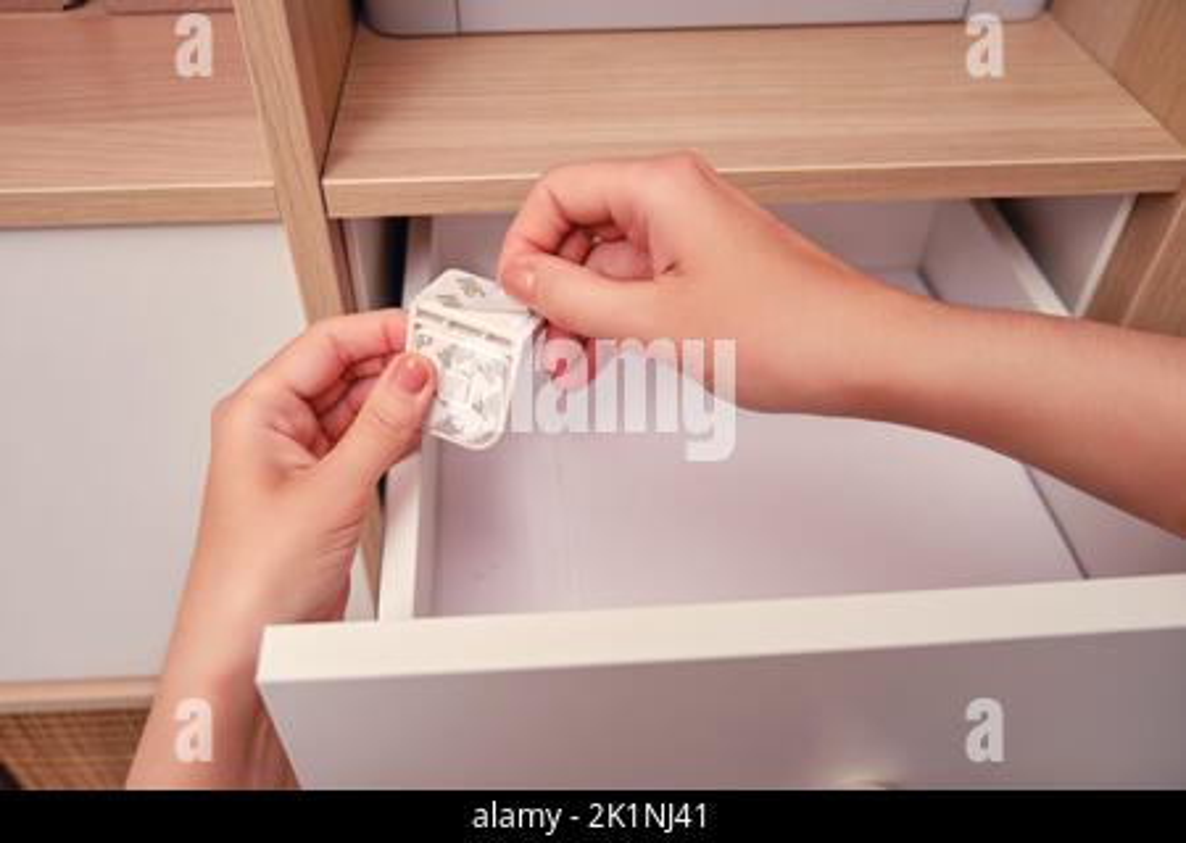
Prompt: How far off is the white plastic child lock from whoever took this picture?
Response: ~15.7 inches.

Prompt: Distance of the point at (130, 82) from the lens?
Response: ~17.3 inches.

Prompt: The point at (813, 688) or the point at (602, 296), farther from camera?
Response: The point at (602, 296).

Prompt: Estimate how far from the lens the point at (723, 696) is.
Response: ~12.3 inches.

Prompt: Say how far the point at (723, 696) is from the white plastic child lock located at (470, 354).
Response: ~5.6 inches.

